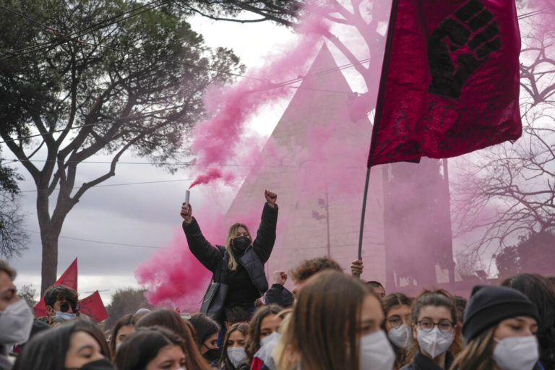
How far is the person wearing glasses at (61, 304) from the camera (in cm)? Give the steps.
Edges: (60, 284), (60, 322)
Real size ≈ 29.1 cm
Size in the image = 322 - 284 = 38 px
Focal length ≈ 690 px
Distance from the camera = focal length · real size / size in the image = 690 · 29.1 / 38 = 528.4 cm
